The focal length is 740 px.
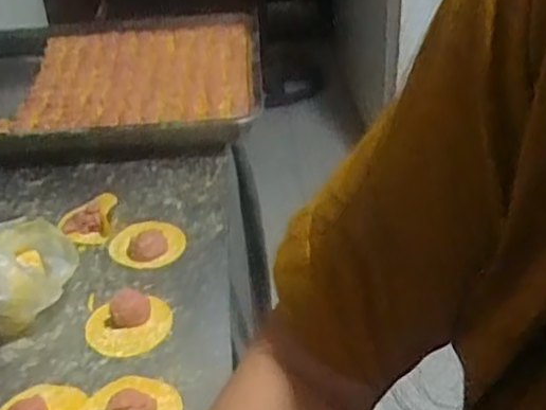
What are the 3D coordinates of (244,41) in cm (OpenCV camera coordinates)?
(-4.5, -25.8, 117.9)

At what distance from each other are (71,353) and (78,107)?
1.447 ft

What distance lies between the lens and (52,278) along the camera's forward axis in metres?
0.692

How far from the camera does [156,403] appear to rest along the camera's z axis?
60.7 cm

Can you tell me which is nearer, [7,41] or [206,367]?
[206,367]

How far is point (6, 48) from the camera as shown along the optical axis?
3.947ft

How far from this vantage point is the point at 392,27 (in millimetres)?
1821

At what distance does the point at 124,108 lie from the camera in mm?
1051

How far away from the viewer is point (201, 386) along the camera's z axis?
0.630 m

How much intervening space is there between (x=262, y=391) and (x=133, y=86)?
2.745 feet

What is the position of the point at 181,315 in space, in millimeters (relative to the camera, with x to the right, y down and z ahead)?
(-89, 107, 707)

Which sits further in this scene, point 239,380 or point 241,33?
point 241,33

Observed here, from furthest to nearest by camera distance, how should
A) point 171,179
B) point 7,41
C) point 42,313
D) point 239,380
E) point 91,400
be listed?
point 7,41 → point 171,179 → point 42,313 → point 91,400 → point 239,380

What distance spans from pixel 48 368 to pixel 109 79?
0.551 m

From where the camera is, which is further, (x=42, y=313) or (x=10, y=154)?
(x=10, y=154)

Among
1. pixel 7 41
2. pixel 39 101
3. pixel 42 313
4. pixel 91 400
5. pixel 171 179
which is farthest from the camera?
pixel 7 41

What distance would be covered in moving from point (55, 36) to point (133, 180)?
40.0cm

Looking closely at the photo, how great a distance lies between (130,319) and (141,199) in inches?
8.11

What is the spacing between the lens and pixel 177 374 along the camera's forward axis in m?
0.639

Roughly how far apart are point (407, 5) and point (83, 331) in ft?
4.481

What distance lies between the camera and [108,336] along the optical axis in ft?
2.249

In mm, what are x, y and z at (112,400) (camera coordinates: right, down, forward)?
(-133, 163, 603)

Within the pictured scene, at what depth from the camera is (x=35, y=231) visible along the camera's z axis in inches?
28.44
